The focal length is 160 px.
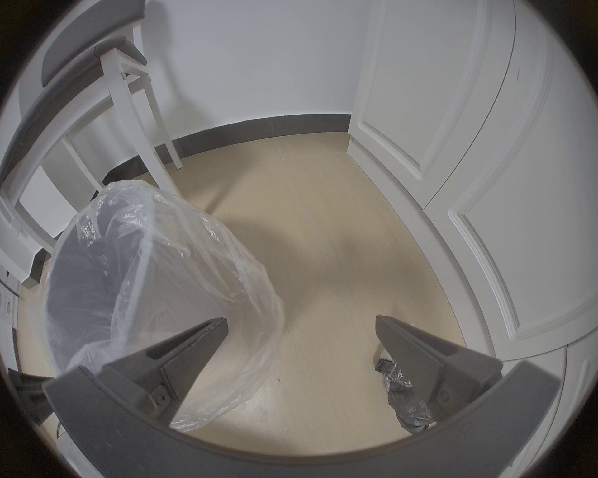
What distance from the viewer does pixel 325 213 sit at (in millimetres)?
422

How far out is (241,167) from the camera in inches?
20.62

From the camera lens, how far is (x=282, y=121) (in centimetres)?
59.7

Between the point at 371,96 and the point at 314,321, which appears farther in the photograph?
the point at 371,96

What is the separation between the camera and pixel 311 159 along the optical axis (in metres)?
0.556

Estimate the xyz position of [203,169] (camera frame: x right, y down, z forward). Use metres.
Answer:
(-0.358, -0.264, 0.524)

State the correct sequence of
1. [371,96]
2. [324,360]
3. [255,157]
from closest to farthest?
[324,360], [371,96], [255,157]

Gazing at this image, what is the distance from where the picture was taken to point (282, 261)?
34.7 cm

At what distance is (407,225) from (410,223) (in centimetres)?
1.6

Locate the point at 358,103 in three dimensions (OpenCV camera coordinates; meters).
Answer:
(0.193, -0.437, 0.407)

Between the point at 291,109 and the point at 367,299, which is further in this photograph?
the point at 291,109

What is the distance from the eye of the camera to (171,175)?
0.510m

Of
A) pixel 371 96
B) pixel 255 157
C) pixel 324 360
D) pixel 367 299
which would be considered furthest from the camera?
pixel 255 157

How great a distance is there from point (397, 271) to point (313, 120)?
2.293 feet

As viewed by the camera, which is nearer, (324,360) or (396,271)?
(324,360)

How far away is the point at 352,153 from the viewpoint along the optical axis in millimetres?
562

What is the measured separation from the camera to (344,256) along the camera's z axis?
14.03 inches

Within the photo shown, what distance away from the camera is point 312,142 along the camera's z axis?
63.3 cm

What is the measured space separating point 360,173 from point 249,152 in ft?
1.421

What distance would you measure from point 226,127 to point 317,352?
2.605 ft

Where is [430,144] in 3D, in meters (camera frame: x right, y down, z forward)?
(0.275, -0.197, 0.248)

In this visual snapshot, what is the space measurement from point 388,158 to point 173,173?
0.762 m

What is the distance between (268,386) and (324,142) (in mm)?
814
